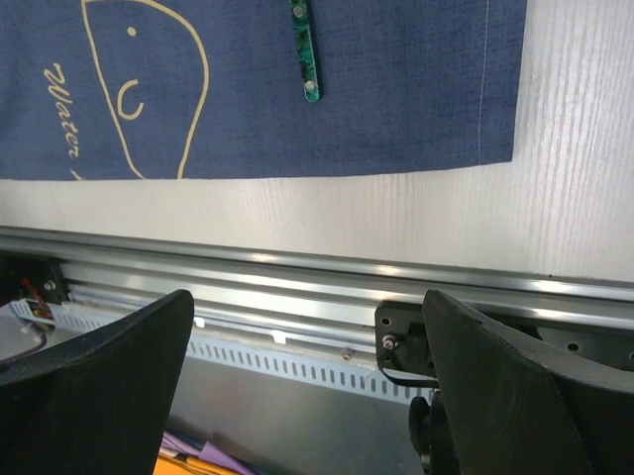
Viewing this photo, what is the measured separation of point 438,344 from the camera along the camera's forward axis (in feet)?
0.437

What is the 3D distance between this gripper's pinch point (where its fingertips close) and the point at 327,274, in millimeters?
201

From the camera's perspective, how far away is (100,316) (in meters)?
0.495

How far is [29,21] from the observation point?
1.100 feet

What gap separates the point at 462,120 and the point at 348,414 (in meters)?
0.314

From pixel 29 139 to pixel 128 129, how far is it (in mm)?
140

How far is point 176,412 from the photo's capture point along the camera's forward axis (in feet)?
1.756

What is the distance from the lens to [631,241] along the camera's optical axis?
247mm

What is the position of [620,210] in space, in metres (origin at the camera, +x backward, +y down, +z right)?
(-0.242, -0.019, 0.191)

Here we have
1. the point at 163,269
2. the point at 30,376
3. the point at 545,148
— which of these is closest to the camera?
the point at 30,376

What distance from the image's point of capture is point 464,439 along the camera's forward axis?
0.111m

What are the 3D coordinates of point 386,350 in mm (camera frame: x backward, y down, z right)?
(-353, 100, 64)

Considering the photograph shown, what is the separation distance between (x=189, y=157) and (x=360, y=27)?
0.177 metres

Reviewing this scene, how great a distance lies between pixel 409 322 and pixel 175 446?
40.7cm

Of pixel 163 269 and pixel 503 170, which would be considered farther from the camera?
pixel 163 269

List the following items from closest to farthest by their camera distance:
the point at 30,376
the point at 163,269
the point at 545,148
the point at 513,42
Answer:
the point at 30,376 < the point at 513,42 < the point at 545,148 < the point at 163,269

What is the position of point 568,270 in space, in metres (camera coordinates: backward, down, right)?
(-0.270, 0.021, 0.176)

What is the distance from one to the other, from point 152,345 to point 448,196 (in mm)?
227

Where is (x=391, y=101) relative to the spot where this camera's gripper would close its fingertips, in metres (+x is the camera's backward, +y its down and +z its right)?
(-0.109, -0.113, 0.054)

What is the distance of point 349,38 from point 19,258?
0.498 meters

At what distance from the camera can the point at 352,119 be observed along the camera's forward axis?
27.4 cm

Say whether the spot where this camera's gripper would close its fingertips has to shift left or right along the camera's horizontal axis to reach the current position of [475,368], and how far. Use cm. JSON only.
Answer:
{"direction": "right", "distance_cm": 4.6}

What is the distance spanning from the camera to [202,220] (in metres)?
0.371

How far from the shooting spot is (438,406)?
0.727 feet

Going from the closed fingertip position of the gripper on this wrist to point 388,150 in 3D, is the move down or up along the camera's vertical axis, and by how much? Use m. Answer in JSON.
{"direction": "up", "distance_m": 0.083}

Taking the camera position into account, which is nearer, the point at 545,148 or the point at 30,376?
the point at 30,376
